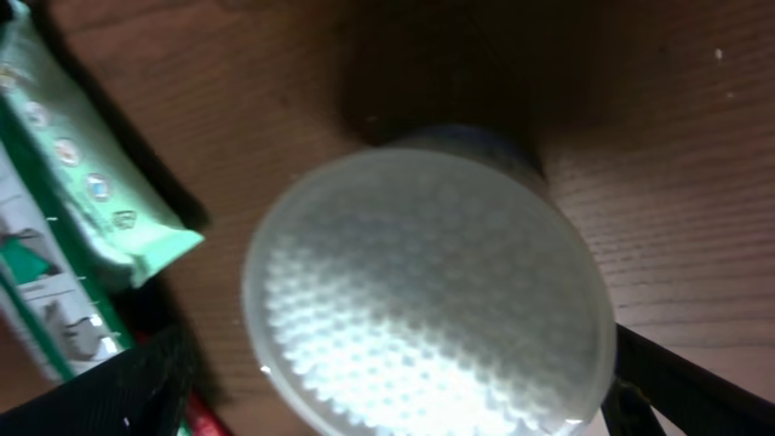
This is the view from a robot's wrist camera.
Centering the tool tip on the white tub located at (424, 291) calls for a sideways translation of 0.3 inches to the right.
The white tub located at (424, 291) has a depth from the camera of 3.0 inches.
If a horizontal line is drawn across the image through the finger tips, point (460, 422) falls below it.
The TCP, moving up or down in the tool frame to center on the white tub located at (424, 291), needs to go 1.0 inches up.
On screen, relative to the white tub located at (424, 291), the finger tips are lower.
